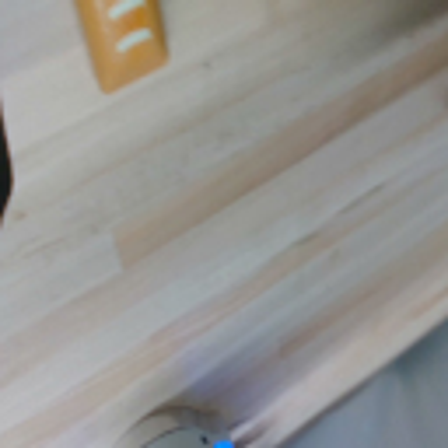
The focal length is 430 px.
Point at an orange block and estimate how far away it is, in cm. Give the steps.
Location: (124, 36)
Opposite edges: (92, 46), (163, 26)
Size in pixels = √((163 - 92)² + (46 - 26)²) = 74 px
True size ≈ 4.3 cm
Distance from the camera = focal length × true size / size in pixels = 430 × 4.3 / 74 = 25.0 cm
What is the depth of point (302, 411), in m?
0.64
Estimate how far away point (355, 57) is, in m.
0.38
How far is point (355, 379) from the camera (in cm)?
67.1
